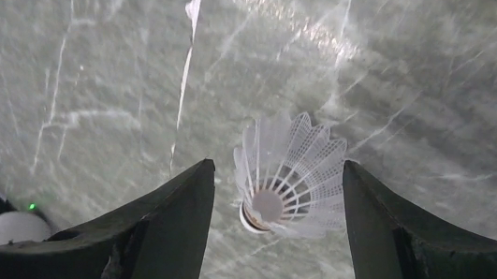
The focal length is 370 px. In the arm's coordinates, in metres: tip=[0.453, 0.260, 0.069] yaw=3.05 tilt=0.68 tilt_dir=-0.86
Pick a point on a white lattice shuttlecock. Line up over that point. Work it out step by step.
White lattice shuttlecock: at (289, 161)
Where the gripper would land: (329, 126)
Error right in the picture ≈ -0.021 m
Error up in the picture ≈ -0.024 m
Picture right, in the arm's axes = (cos(yaw), sin(yaw)) = (cos(3.05), sin(3.05)) = (-0.996, 0.091)
Picture up, in the arm's axes = (-sin(yaw), cos(yaw)) = (-0.091, -0.996)
Move = error right × picture right + error up × picture up = -0.021 × (-0.996, 0.091) + (-0.024) × (-0.091, -0.996) = (0.023, 0.022) m
Target = tip + move = (0.453, 0.260) + (0.023, 0.022) = (0.476, 0.282) m
Distance to move = √(0.023² + 0.022²) = 0.032 m
Already lined up (within 0.02 m)? 0.032 ≥ 0.02, so no
